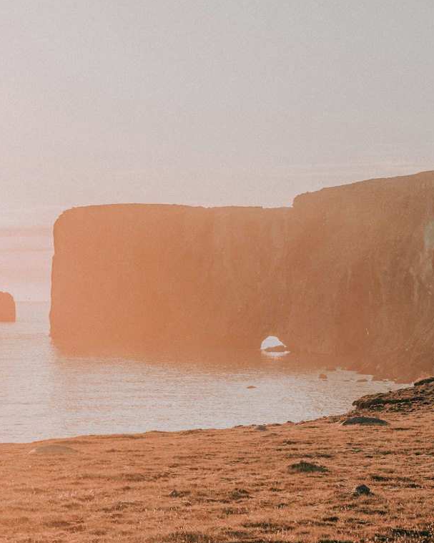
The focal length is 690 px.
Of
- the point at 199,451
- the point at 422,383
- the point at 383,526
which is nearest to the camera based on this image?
the point at 383,526

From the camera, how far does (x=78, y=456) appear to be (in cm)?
3079

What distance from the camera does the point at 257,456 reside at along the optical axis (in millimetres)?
27929

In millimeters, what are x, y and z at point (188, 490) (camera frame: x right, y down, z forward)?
(-873, 6923, 22035)

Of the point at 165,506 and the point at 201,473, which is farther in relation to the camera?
the point at 201,473

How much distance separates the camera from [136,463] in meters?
28.0

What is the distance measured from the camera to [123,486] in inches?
927

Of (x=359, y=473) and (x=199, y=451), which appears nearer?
(x=359, y=473)

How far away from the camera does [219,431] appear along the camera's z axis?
3932 cm

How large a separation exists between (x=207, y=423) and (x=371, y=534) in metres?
56.7

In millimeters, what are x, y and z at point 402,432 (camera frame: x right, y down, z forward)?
(8404, 7289, 30737)

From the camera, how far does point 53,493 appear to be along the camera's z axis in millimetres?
22791

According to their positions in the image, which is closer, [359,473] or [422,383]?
[359,473]

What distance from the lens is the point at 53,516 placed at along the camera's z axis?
1964cm

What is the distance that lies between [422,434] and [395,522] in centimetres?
1279

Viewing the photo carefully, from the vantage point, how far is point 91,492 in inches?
892

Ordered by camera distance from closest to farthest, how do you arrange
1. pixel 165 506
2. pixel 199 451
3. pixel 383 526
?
pixel 383 526 < pixel 165 506 < pixel 199 451

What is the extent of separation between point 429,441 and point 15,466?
660 inches

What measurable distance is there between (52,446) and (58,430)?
135 ft

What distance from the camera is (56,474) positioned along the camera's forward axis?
26361mm

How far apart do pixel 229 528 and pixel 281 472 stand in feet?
23.4

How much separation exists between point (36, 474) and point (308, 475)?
10416 millimetres

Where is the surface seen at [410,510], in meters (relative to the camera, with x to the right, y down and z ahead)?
(5.19, 6.42, 18.28)
